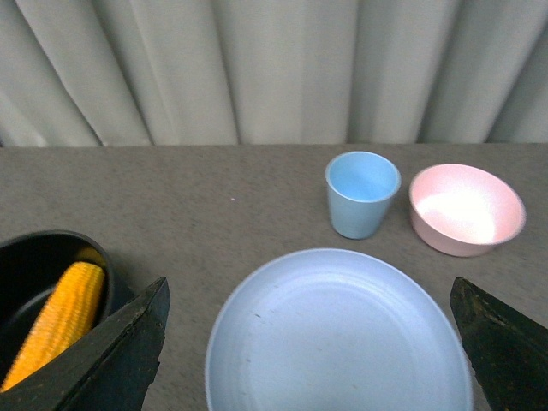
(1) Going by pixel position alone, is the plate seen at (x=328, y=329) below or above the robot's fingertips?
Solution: below
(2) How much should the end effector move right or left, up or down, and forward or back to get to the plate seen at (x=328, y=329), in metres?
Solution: 0.04 metres right, 0.20 metres down and 0.16 metres forward
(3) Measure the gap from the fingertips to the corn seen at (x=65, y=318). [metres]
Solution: around 0.31 metres
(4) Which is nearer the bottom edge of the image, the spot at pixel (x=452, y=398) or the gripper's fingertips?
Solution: the spot at pixel (x=452, y=398)
